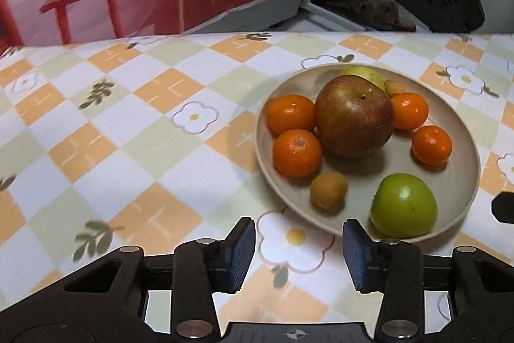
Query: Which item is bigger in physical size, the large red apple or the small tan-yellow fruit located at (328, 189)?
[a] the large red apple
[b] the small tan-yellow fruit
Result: a
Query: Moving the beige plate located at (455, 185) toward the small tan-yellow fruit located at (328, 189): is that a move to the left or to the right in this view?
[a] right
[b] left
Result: b
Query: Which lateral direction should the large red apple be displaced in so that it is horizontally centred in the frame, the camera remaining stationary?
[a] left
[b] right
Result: a
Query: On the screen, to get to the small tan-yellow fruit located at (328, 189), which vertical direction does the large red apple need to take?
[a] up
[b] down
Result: b
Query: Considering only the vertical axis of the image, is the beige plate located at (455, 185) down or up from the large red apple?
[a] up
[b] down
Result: b
